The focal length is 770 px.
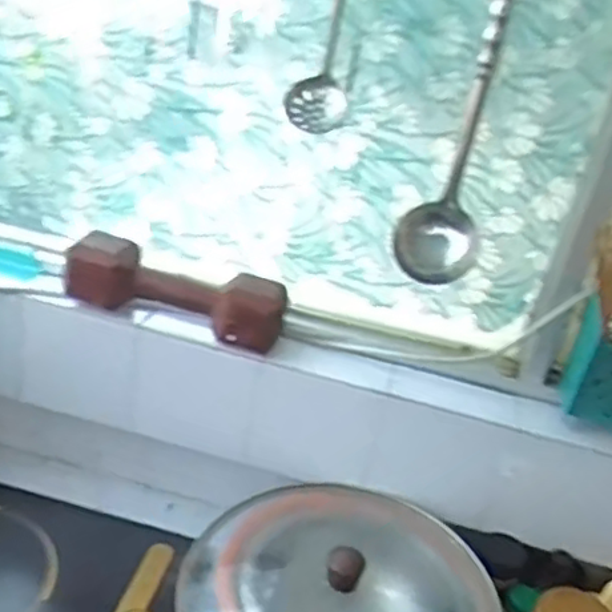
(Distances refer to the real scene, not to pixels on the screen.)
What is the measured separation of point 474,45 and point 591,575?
64.3 cm

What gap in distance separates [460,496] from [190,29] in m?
0.645

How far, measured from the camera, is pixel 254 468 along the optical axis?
3.187 ft

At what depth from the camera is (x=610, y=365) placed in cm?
82.1

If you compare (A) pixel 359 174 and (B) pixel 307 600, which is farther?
(A) pixel 359 174

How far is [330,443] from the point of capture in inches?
37.00

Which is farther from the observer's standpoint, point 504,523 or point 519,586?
point 504,523

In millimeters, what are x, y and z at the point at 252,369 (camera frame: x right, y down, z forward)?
(-62, 73, 890)

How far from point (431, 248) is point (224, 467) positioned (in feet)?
1.334

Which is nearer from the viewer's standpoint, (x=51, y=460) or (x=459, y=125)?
(x=459, y=125)

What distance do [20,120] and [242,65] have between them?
0.281m

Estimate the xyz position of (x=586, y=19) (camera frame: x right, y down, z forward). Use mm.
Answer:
(292, -299, 813)

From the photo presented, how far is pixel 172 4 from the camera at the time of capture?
0.866 metres

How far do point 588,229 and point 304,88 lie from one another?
34.5cm

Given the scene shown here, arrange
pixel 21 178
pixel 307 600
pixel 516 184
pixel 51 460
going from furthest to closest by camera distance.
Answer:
pixel 51 460 → pixel 21 178 → pixel 516 184 → pixel 307 600

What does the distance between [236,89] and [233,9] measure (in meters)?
0.085

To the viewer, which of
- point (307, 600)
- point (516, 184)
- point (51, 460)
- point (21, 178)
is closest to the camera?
point (307, 600)

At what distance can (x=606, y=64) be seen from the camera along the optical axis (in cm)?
80.9

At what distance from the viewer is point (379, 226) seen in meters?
0.913

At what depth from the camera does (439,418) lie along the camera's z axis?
0.887m

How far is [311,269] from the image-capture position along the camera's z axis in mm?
945

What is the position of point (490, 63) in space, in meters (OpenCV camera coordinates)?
(0.189, -0.249, 0.799)

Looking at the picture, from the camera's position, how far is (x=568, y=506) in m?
0.928
